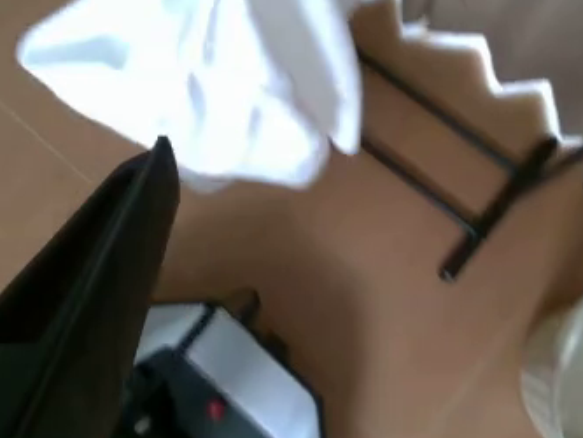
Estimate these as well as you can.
(1) From the viewpoint of this shot, is pixel (338, 265) under 2 feet away?
A) Yes B) No
Solution: B
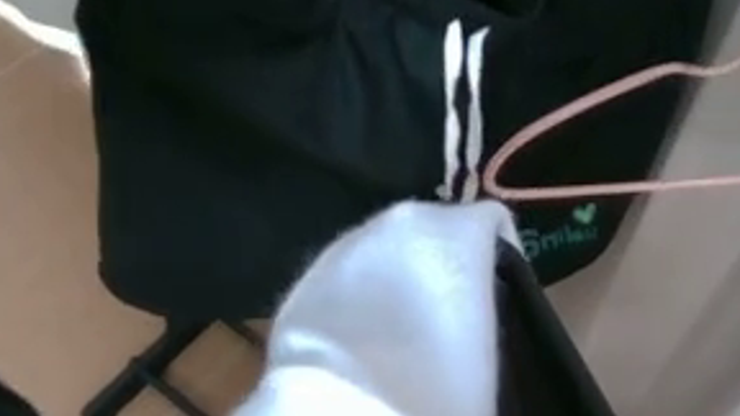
(2) From the viewpoint of this shot, is pixel (538, 170) under 3.9 feet away?
A) Yes B) No
Solution: A
